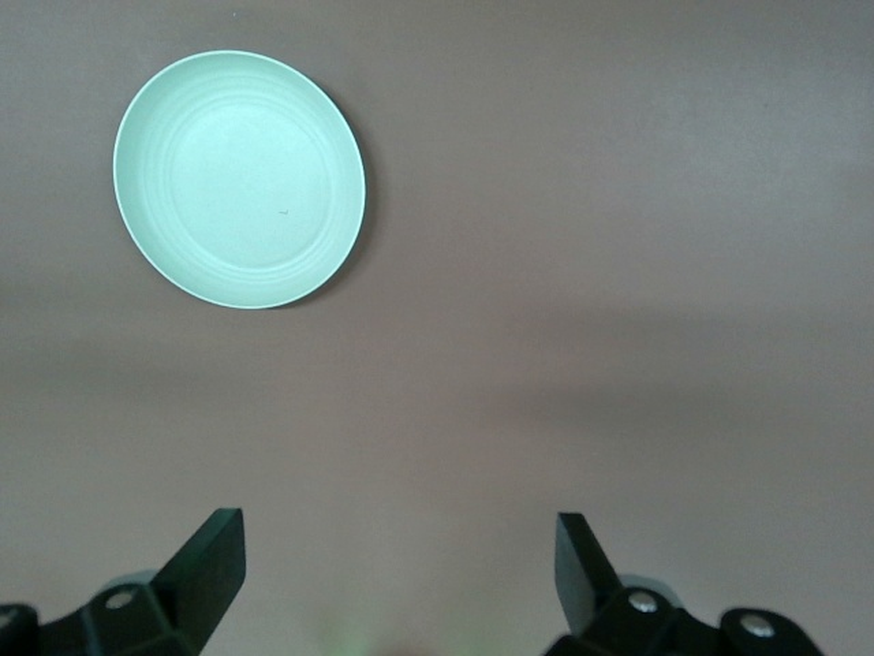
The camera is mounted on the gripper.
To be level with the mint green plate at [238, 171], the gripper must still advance 35.3 cm.
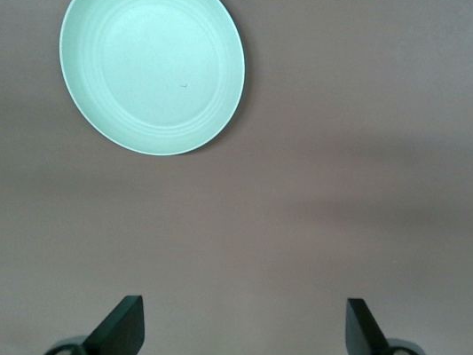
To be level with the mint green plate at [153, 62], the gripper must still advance 29.9 cm.
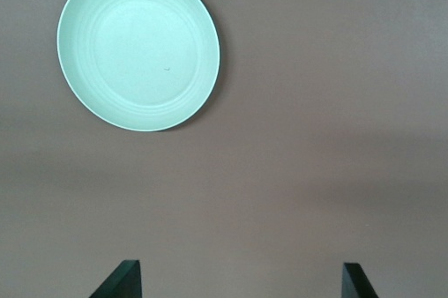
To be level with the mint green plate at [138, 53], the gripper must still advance 35.5 cm.
